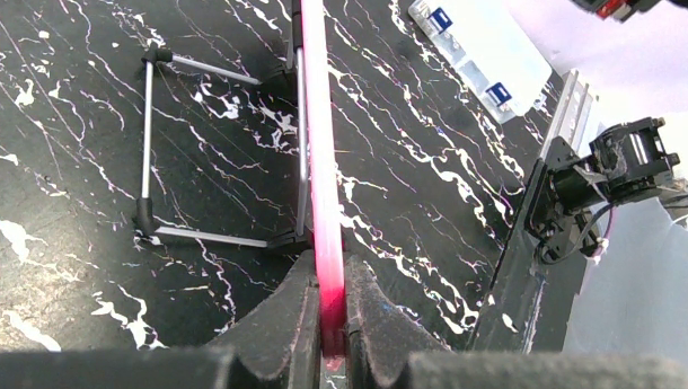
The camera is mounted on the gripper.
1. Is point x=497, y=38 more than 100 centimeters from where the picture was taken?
no
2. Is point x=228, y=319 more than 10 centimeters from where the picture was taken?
yes
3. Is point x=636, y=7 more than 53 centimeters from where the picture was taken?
no
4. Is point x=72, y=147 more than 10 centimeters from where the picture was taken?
yes
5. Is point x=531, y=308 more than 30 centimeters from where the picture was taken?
yes
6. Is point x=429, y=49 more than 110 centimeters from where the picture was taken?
no
